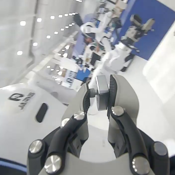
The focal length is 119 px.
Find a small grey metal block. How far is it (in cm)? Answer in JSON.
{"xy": [102, 95], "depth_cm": 12.0}
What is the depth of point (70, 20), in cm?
670.3
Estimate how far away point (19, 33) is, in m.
4.150
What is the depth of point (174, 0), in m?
1.994
